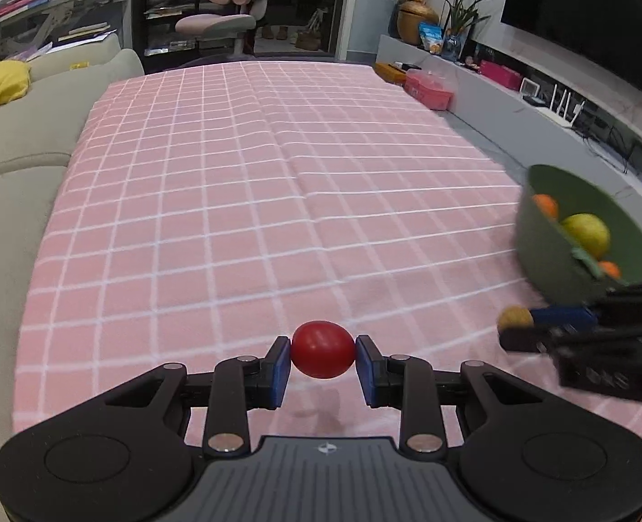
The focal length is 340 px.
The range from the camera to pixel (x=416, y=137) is 0.508 m.
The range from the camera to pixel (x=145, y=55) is 1.885 m.
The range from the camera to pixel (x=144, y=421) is 0.062 m.
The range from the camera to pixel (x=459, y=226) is 0.351 m.
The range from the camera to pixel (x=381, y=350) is 0.234 m.
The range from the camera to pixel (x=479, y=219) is 0.367 m.
